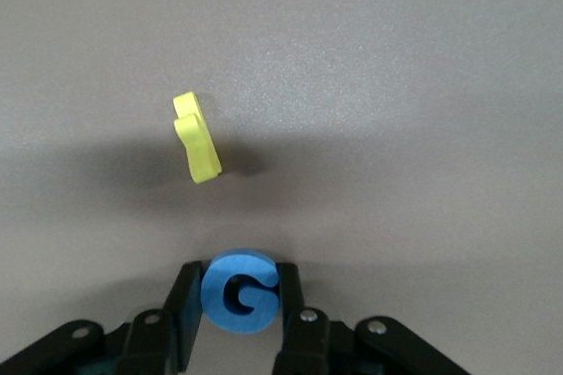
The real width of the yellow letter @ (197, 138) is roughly 1.2 centimeters.
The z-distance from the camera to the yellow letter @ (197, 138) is 13.7 centimeters.
